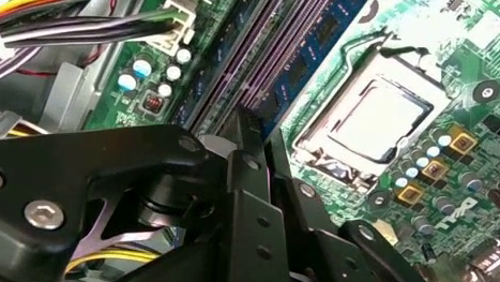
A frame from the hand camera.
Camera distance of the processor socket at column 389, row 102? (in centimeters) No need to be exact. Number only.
19
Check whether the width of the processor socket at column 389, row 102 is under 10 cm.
yes
